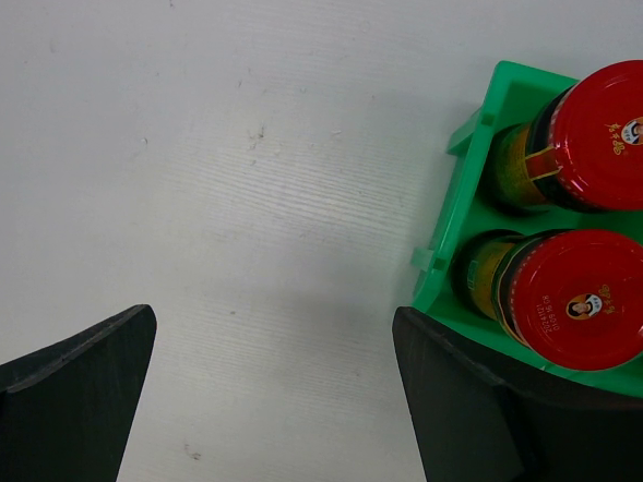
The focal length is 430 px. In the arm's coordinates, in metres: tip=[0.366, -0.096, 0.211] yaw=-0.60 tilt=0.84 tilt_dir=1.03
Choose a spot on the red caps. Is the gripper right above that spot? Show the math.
Red caps: at (578, 298)
Going straight down, the gripper lands at: (299, 276)
Offset right in the picture ≈ 0.133 m
Offset up in the picture ≈ 0.000 m
Picture right, in the arm's axes = (cos(yaw), sin(yaw)) = (cos(-0.60), sin(-0.60)) = (0.825, -0.565)
Picture up, in the arm's axes = (-sin(yaw), cos(yaw)) = (0.565, 0.825)
Move = offset right * picture right + offset up * picture up = 0.133 * (0.825, -0.565) + 0.000 * (0.565, 0.825) = (0.110, -0.075) m
Goal = tip + move = (0.366, -0.096) + (0.110, -0.075) = (0.476, -0.171) m
Distance to move = sqrt(0.110^2 + (-0.075)^2) = 0.133 m
Lined up (within 0.02 m)? 0.133 >= 0.02, so no
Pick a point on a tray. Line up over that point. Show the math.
Tray: at (438, 260)
Going straight down, the gripper lands at: (299, 276)
Offset right in the picture ≈ 0.087 m
Offset up in the picture ≈ 0.016 m
Picture right, in the arm's axes = (cos(yaw), sin(yaw)) = (cos(-0.60), sin(-0.60)) = (0.825, -0.565)
Picture up, in the arm's axes = (-sin(yaw), cos(yaw)) = (0.565, 0.825)
Move = offset right * picture right + offset up * picture up = 0.087 * (0.825, -0.565) + 0.016 * (0.565, 0.825) = (0.081, -0.036) m
Goal = tip + move = (0.366, -0.096) + (0.081, -0.036) = (0.447, -0.132) m
Distance to move = sqrt(0.081^2 + (-0.036)^2) = 0.089 m
Lined up already (within 0.02 m)? 0.089 >= 0.02, so no
